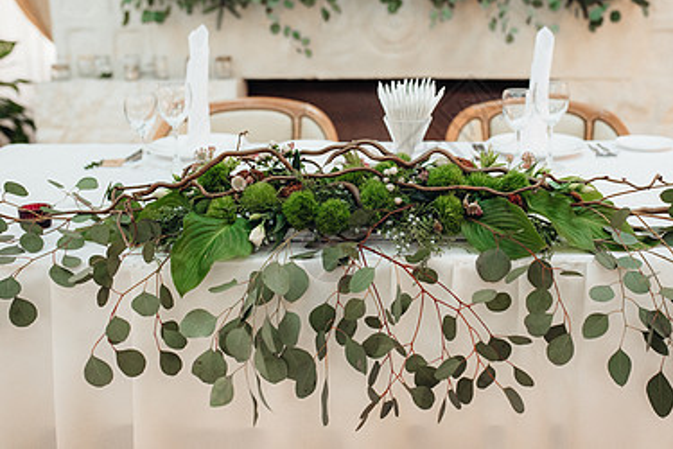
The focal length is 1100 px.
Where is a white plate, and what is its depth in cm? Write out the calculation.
Position in the image: (189, 151)
Edge pixels: (148, 149), (250, 144)
Size in pixels = √((250 - 148)² + (149 - 144)²) = 102 px
True size ≈ 23.4 cm
Distance = focal length × true size / size in pixels = 1100 × 23.4 / 102 = 252.4 cm
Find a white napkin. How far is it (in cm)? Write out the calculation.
Position in the image: (198, 88)
Edge pixels: (198, 146), (201, 26)
Size in pixels = √((201 - 198)² + (146 - 26)²) = 120 px
True size ≈ 27.2 cm
Distance = focal length × true size / size in pixels = 1100 × 27.2 / 120 = 249.3 cm
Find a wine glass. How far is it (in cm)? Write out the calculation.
Position in the image: (551, 112)
Edge pixels: (548, 167), (555, 79)
Size in pixels = √((555 - 548)² + (167 - 79)²) = 88 px
True size ≈ 19.2 cm
Distance = focal length × true size / size in pixels = 1100 × 19.2 / 88 = 240.0 cm
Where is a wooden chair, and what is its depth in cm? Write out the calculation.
Position in the image: (268, 119)
Edge pixels: (160, 123), (332, 123)
Size in pixels = 332 - 160 = 172 px
True size ≈ 48.9 cm
Distance = focal length × true size / size in pixels = 1100 × 48.9 / 172 = 312.7 cm
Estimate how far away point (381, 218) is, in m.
1.829
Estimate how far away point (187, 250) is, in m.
1.775
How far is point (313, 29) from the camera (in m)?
4.254
